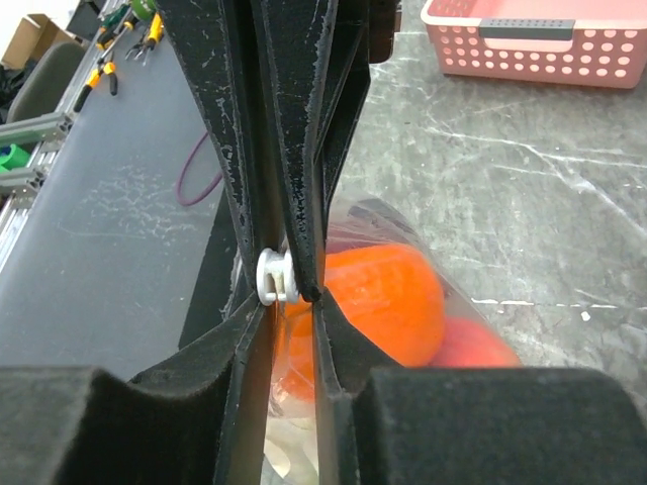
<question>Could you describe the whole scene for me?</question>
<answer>A worn black gripper reaches down the middle of the view, with a clear plastic bag of orange and reddish items at its tips. To the left is a dark grey work surface with orange-and-black handled tools at its far end and a thin purple cable near its edge. A pink basket with round holes and a grey handle sits on the scuffed grey floor at the upper right.</answer>
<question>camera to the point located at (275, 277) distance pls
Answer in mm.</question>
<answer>117 millimeters</answer>
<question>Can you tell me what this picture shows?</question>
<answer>A black gripper holds a clear plastic bag with bright orange and reddish contents above a grey floor, beside a dark work surface with tools on it.</answer>
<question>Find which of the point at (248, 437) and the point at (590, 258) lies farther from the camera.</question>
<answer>the point at (590, 258)</answer>
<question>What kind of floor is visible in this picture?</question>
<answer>A scuffed grey floor</answer>
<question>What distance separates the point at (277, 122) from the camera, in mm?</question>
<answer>101 millimeters</answer>
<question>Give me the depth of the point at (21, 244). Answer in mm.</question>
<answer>664 millimeters</answer>
